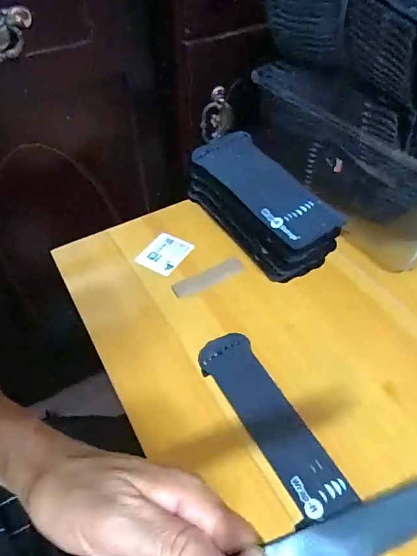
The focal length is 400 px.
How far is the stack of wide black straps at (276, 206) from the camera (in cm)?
49.1
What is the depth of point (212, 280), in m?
0.457
